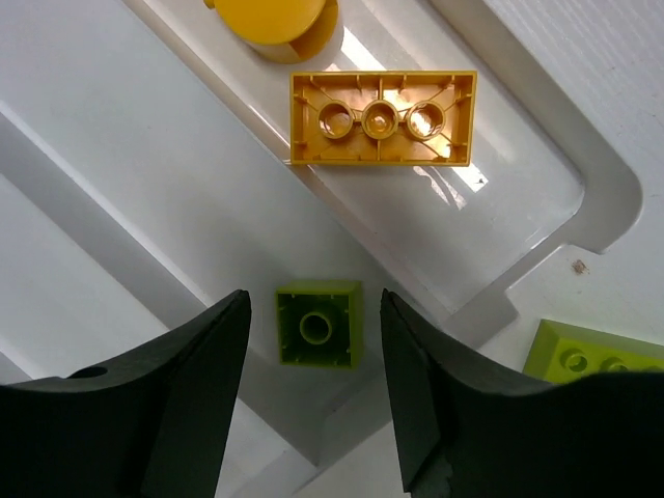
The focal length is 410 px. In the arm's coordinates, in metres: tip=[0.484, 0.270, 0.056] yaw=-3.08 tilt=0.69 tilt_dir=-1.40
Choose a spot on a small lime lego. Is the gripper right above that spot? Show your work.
Small lime lego: pixel (320, 322)
Spot straight below the gripper: (319, 290)
Offset right in the image ≈ -0.001 m
Offset up in the image ≈ -0.015 m
Image right, in the arm's axes = (cos(yaw), sin(yaw)) = (cos(-3.08), sin(-3.08)) = (-0.998, -0.062)
Image up, in the arm's axes = (-sin(yaw), cos(yaw)) = (0.062, -0.998)
Move = offset right × image right + offset up × image up = -0.001 × (-0.998, -0.062) + (-0.015) × (0.062, -0.998) = (0.000, 0.015) m
New position = tip + move = (0.484, 0.270) + (0.000, 0.015) = (0.484, 0.285) m
Distance to move = √(0.000² + 0.015²) = 0.015 m
Lined up (within 0.02 m)? 0.015 < 0.02, so yes
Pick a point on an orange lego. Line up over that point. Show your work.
Orange lego: pixel (381, 117)
Spot straight below the gripper: (319, 290)
Offset right in the image ≈ 0.022 m
Offset up in the image ≈ 0.065 m
Image right, in the arm's axes = (cos(yaw), sin(yaw)) = (cos(-3.08), sin(-3.08)) = (-0.998, -0.062)
Image up, in the arm's axes = (-sin(yaw), cos(yaw)) = (0.062, -0.998)
Move = offset right × image right + offset up × image up = 0.022 × (-0.998, -0.062) + 0.065 × (0.062, -0.998) = (-0.018, -0.066) m
New position = tip + move = (0.484, 0.270) + (-0.018, -0.066) = (0.466, 0.204) m
Distance to move = √((-0.018)² + (-0.066)²) = 0.068 m
Lined up before the move (within 0.02 m)? 0.068 ≥ 0.02, so no
